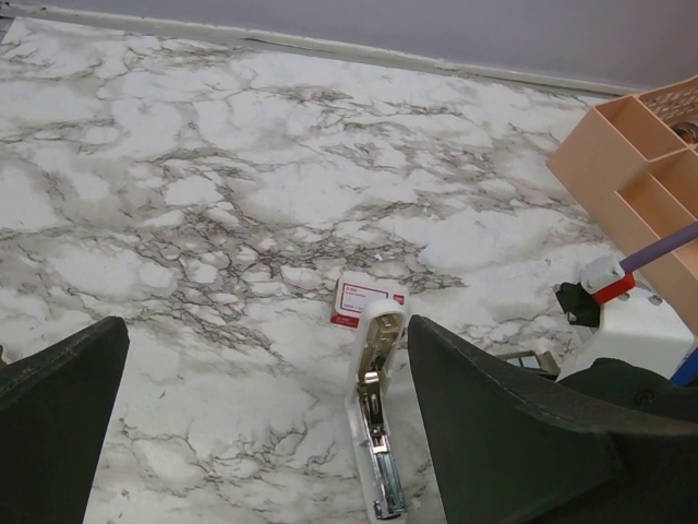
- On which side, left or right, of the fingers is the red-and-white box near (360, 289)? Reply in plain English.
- To bring the tool in line with the red-and-white box near (360, 289), nudge it right.
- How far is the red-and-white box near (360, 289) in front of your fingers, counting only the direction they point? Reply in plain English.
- In the pointing direction, the distance still to close between the jaws and the red-and-white box near (360, 289) is 182 millimeters.
